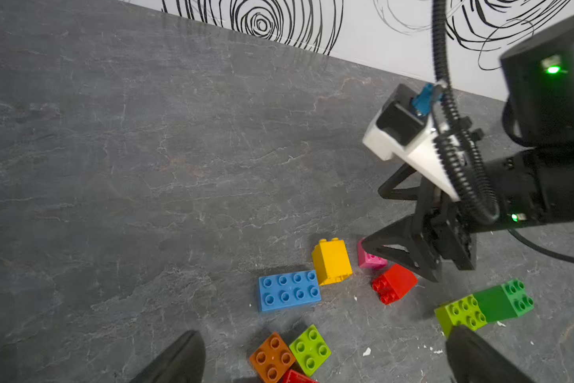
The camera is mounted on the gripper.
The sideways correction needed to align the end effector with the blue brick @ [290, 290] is 3 cm left.
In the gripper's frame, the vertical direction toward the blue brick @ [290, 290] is down.
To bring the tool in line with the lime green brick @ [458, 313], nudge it right.
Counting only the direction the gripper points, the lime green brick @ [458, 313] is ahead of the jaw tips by 14 cm.
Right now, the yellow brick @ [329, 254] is 21 cm from the gripper tips.
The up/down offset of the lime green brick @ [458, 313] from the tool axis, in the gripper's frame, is 15 cm down.
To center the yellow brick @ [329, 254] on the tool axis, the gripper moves 1 cm right and 10 cm down.
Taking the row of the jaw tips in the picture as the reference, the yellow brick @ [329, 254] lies above it.
